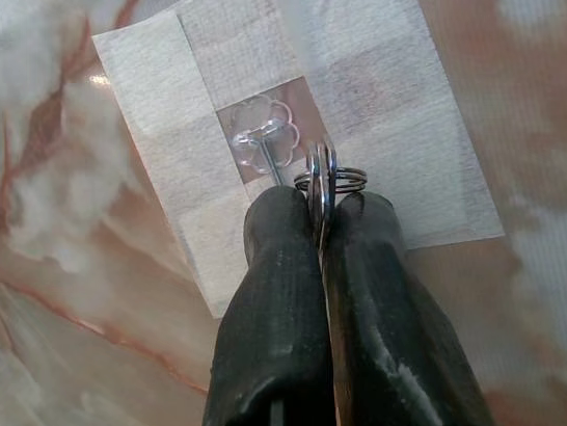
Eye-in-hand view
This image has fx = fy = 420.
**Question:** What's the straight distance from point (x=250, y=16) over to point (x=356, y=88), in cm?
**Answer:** Somewhere around 3.6 centimetres.

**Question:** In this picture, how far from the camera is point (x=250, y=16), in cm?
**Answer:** Close to 11.5 centimetres.

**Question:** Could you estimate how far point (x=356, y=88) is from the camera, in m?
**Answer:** The depth is 0.111 metres.

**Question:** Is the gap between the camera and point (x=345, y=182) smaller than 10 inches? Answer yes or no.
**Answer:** Yes

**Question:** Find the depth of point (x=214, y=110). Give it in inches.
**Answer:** 5.0 inches or so.

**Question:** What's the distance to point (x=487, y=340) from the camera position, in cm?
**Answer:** 12.0 centimetres from the camera.

